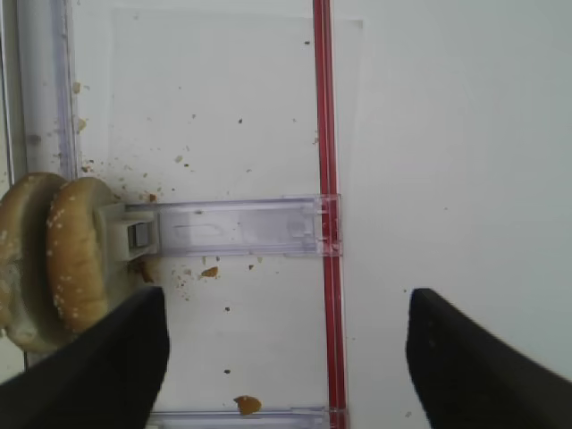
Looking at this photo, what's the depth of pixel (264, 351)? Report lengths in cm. It's 27.9cm away.
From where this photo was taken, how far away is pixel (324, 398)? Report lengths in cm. The depth is 27.9cm.
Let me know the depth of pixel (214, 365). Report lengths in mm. It's roughly 282mm from the lens.
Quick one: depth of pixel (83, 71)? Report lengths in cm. It's 27.6cm away.
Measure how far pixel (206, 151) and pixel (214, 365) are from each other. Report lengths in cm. I'd say 13.7cm.
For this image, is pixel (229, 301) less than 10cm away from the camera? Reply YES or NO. NO
